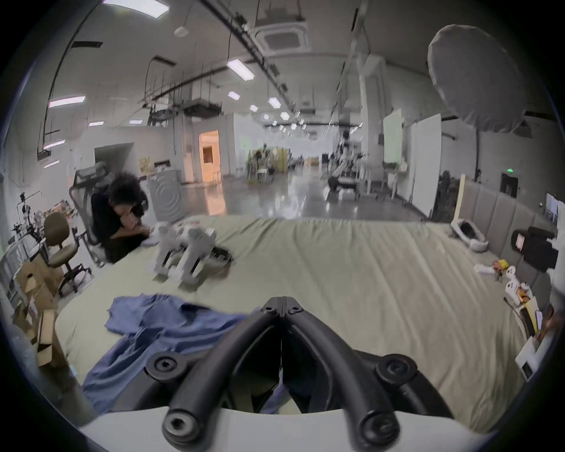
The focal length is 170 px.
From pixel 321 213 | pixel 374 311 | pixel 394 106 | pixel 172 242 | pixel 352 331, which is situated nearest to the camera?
pixel 352 331

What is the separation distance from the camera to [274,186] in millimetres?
4841

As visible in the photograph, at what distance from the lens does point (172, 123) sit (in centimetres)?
519.4

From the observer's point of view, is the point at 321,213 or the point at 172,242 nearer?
the point at 172,242

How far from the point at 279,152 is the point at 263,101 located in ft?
8.186

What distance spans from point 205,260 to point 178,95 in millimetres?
7534

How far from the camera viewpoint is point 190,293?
1.365ft

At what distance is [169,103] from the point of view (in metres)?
4.337

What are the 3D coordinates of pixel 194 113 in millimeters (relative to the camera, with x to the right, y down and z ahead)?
(-3427, -4441, 4967)

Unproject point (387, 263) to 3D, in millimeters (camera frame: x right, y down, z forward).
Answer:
(380, 133, 522)

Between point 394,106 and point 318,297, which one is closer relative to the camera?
point 318,297

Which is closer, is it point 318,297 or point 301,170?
point 318,297

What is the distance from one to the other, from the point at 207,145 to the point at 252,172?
2.546 metres

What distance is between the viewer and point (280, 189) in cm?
440.8

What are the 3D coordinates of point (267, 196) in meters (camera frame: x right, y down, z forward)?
(-0.331, -0.702, 3.789)

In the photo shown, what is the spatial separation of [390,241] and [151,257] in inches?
42.46

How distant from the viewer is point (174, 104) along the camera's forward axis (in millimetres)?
4504

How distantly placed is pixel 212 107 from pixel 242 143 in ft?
6.704

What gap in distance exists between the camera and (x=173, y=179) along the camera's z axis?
2076 millimetres

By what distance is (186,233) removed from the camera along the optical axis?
0.440m

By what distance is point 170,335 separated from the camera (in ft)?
0.851

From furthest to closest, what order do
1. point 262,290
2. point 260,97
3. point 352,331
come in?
point 260,97 → point 262,290 → point 352,331

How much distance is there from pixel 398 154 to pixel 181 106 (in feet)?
23.702
